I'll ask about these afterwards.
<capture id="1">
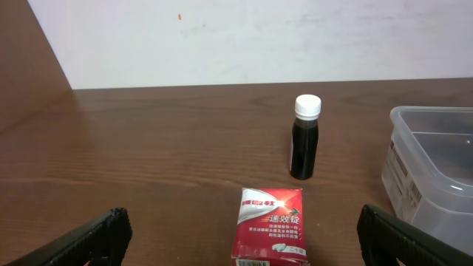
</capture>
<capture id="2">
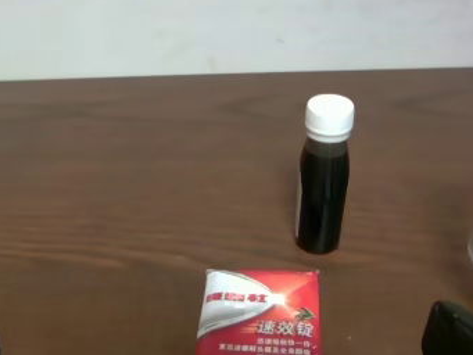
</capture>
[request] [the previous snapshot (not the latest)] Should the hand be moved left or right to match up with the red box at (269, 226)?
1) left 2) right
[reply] 2
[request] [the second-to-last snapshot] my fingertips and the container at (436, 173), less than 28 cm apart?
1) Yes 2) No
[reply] 1
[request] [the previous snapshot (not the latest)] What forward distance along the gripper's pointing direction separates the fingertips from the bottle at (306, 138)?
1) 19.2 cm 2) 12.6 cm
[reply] 1
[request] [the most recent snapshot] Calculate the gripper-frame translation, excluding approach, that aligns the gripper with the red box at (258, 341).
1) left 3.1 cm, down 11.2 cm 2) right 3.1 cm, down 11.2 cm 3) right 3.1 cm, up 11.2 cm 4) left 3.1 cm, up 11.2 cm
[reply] 2
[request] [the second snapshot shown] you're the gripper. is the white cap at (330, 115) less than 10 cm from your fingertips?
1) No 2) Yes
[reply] 1
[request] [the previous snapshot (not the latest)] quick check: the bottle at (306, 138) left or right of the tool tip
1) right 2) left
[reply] 1
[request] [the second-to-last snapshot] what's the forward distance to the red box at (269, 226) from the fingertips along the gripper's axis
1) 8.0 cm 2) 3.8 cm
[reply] 1
